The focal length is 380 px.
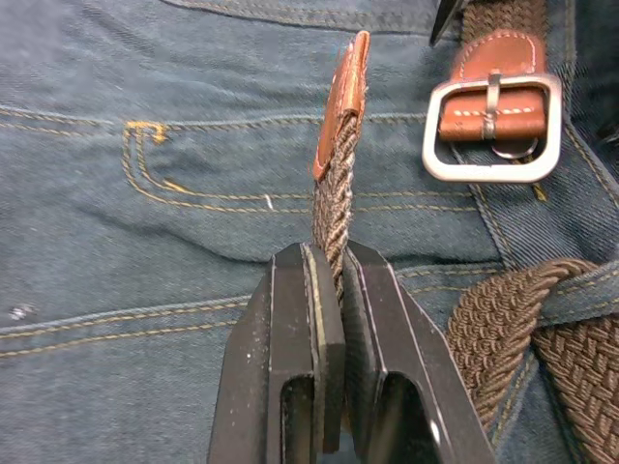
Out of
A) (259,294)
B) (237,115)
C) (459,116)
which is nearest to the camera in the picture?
(259,294)

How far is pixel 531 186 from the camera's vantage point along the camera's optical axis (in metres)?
0.127

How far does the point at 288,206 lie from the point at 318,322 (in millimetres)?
81

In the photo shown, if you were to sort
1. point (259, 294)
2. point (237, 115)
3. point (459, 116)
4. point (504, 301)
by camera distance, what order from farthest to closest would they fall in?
point (237, 115) → point (459, 116) → point (504, 301) → point (259, 294)

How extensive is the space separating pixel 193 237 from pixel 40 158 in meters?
0.086

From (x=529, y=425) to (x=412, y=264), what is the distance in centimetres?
5.5

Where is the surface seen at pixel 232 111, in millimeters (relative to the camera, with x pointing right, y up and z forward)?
(-33, 52, 164)

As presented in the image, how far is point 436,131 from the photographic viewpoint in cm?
13.1

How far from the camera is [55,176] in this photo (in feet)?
0.526

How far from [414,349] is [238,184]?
0.104m

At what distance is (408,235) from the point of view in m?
0.130

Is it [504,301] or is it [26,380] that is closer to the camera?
[504,301]

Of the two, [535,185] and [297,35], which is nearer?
[535,185]

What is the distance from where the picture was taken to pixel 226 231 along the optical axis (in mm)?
140

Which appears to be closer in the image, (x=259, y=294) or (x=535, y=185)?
(x=259, y=294)

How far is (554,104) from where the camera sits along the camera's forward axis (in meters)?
0.115

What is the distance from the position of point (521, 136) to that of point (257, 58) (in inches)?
4.77

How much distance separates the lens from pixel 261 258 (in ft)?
0.441

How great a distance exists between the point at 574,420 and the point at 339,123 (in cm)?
9.4

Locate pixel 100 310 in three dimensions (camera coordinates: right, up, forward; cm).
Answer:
(-7.4, -2.9, 13.5)

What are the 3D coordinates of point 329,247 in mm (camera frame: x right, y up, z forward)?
(5, -4, 83)

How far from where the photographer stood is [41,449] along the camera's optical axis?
0.119m

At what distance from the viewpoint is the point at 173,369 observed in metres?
0.124
